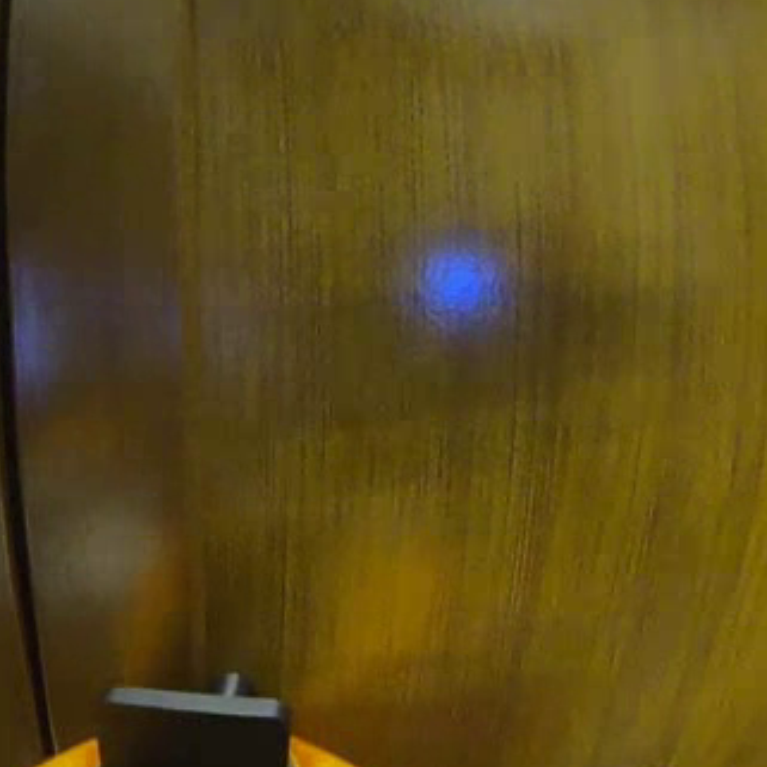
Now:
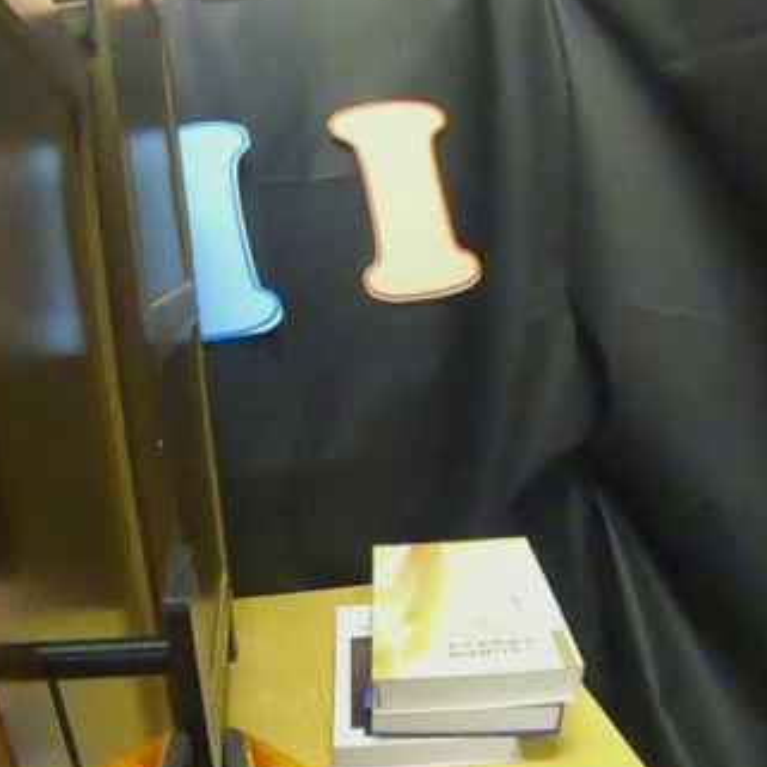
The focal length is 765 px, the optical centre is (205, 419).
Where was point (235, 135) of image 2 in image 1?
hidden
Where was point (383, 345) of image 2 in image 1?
hidden
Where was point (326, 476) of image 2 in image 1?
hidden
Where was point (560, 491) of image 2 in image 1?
out of view
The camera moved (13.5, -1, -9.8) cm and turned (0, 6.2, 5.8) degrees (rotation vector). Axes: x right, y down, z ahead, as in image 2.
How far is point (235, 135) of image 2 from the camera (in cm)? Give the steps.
Same point in image 1: hidden, so can't triangulate
Depth by eye ≈ 81.3 cm
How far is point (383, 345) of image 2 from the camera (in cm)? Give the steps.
Same point in image 1: hidden, so can't triangulate
Depth by eye ≈ 85.3 cm
